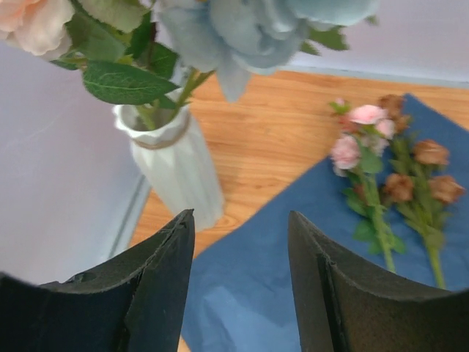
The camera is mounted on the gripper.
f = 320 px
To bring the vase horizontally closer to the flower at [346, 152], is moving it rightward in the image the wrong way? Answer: no
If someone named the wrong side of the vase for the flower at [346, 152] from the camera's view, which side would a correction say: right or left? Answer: right
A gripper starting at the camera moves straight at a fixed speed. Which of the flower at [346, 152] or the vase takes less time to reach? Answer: the vase
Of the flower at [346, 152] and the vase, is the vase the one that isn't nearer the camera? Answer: no
